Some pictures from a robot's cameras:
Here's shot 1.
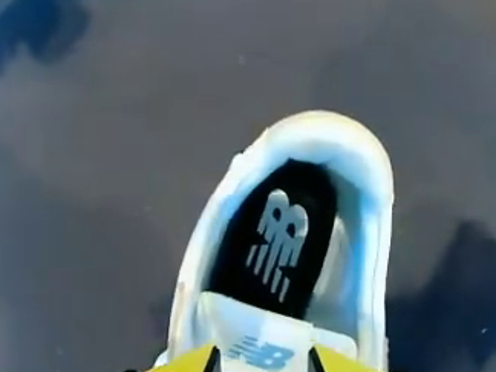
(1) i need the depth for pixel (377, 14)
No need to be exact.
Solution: 246 mm
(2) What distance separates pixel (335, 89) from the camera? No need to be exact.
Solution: 232 mm
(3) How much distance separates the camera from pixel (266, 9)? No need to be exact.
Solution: 246 mm
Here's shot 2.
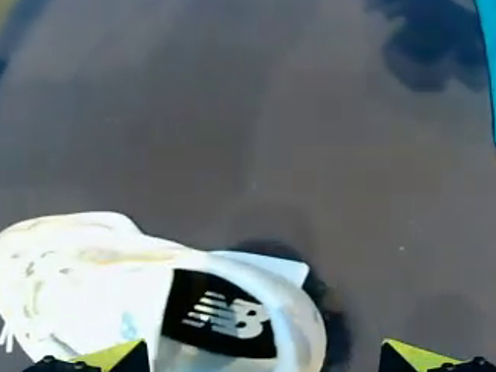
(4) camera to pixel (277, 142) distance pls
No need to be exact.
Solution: 261 mm
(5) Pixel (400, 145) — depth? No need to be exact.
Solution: 254 mm
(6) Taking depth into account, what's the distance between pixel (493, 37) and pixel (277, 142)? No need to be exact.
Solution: 275 mm
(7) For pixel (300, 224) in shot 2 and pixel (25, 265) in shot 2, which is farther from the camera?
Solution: Pixel (300, 224) in shot 2
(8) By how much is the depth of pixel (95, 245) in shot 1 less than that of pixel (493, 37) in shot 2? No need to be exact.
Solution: 35 mm
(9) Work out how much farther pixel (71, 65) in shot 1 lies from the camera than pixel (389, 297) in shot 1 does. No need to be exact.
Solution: 35 mm
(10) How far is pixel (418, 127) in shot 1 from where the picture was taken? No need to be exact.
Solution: 227 mm
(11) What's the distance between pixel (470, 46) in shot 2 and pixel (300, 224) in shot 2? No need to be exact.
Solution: 280 mm
